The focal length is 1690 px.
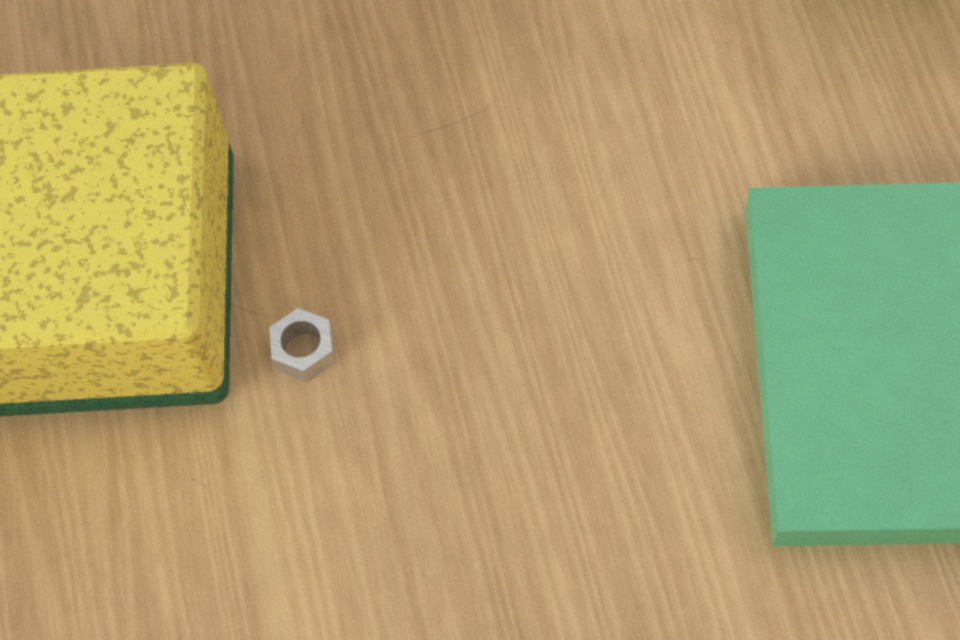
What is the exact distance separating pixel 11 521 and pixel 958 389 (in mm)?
197

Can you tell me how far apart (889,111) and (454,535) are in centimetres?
14.0

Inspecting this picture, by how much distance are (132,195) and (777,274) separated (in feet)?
0.443

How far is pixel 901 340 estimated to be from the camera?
1.148 ft

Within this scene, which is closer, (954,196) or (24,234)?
(24,234)

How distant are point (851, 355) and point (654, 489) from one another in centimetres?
4.9

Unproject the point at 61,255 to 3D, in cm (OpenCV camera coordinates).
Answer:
(-8.3, -1.3, 33.5)

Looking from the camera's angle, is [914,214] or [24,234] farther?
[914,214]

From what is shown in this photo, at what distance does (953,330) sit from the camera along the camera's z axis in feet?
1.149

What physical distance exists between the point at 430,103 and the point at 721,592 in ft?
0.431

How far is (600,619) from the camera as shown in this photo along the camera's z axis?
337mm

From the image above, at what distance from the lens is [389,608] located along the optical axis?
13.38 inches

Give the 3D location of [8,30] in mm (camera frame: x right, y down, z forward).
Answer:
(-113, -69, 404)

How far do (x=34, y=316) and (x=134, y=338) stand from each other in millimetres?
20

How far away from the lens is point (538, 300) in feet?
1.207

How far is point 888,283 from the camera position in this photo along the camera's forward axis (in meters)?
0.355

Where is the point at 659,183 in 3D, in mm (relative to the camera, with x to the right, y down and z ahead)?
(40, -31, 379)

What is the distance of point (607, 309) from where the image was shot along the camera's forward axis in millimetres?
366

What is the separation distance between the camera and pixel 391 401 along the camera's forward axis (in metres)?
0.359

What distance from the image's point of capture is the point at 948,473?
0.337 metres
